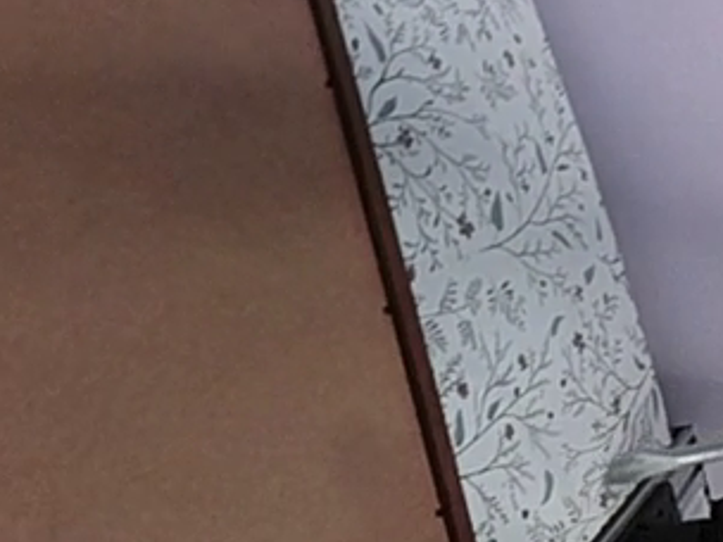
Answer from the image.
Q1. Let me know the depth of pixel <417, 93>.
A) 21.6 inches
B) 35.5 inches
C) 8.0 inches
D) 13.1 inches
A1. A) 21.6 inches

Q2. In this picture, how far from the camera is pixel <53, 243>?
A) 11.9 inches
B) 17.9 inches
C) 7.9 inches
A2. A) 11.9 inches

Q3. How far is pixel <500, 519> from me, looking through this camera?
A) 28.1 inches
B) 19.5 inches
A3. B) 19.5 inches

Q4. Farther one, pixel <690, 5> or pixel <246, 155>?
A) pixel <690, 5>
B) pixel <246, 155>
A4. A) pixel <690, 5>

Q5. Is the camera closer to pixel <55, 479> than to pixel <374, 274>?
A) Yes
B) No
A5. A) Yes

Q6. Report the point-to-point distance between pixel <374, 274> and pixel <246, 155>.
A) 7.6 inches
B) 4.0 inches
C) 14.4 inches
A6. B) 4.0 inches

